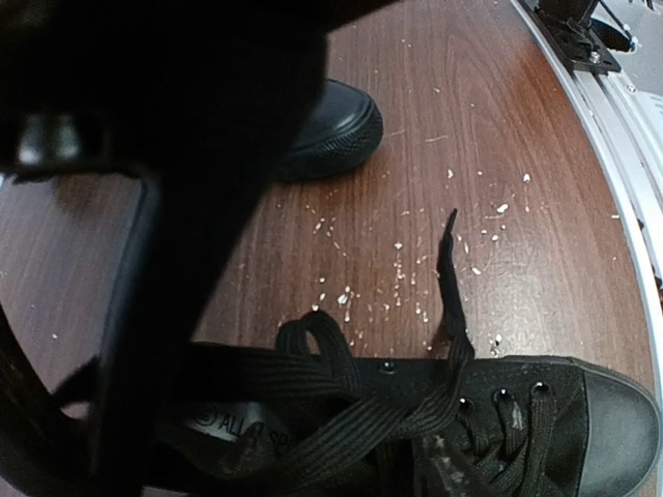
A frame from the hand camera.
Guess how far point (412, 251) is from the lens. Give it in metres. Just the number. 0.196
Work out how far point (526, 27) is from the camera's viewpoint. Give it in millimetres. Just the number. 291
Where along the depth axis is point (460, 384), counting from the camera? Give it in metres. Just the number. 0.120
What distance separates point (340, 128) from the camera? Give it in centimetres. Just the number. 19.5
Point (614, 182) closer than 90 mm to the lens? no
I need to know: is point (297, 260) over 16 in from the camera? no
